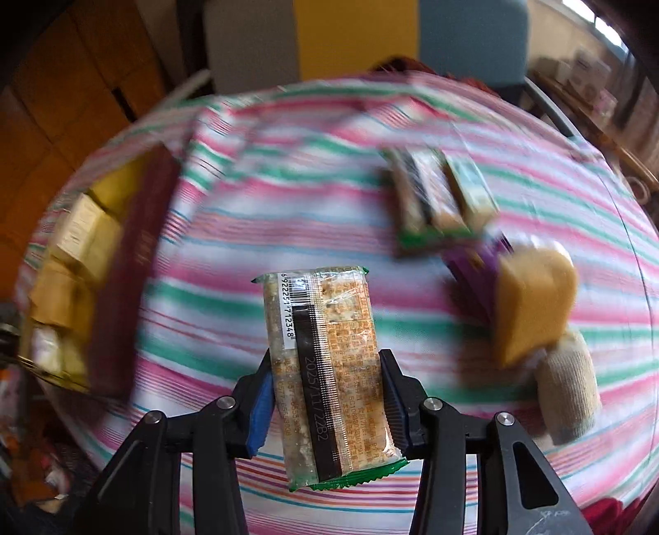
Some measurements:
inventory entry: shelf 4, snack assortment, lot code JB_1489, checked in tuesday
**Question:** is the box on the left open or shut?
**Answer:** the box on the left is open.

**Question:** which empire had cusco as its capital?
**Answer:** the inca empire

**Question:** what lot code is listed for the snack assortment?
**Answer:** the lot code is JB_1489.

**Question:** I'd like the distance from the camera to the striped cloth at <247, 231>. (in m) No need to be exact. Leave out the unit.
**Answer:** 0.20

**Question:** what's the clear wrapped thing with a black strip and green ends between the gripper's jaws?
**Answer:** it looks like a packet of crackers.

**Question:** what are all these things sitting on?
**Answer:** a table with a striped cloth

